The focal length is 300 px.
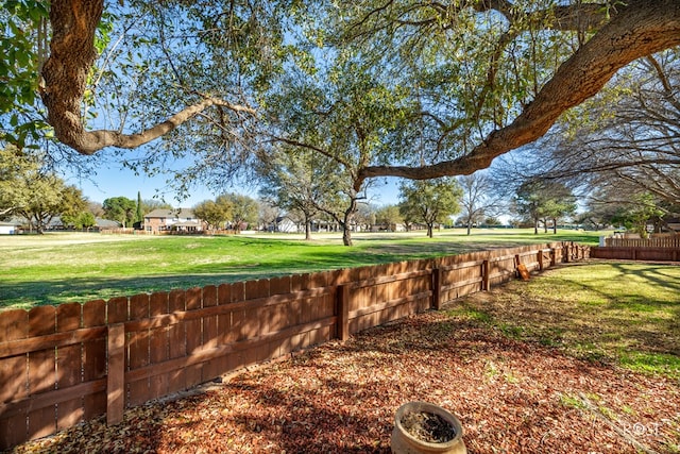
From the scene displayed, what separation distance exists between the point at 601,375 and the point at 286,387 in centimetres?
406

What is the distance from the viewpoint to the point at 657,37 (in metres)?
2.61

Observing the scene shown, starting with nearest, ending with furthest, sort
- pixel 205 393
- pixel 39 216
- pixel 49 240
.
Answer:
pixel 205 393
pixel 49 240
pixel 39 216

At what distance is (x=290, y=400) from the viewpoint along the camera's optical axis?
3277mm

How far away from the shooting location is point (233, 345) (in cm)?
380

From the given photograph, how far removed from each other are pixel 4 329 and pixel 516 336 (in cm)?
663

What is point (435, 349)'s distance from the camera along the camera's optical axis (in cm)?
471

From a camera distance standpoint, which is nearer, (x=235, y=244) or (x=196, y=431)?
(x=196, y=431)

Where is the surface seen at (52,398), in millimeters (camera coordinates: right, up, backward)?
(-2536, -1509, -2652)

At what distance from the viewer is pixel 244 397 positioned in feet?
10.9

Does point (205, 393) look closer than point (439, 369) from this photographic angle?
Yes

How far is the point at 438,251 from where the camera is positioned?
72.2 feet

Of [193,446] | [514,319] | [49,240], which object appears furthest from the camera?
[49,240]

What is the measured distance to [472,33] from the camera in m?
5.64

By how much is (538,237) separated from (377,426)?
170 feet

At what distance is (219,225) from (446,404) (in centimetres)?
6317

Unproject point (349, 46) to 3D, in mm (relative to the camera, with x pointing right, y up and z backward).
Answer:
(207, 4136, -6883)

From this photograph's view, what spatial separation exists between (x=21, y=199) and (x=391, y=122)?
46.7 metres

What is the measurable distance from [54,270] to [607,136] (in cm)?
2310

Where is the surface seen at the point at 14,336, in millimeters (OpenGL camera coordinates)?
(-2704, -909, -2496)

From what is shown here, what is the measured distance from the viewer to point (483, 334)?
5383mm

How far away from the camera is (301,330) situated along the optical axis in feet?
15.0

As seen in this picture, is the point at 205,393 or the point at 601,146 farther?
the point at 601,146
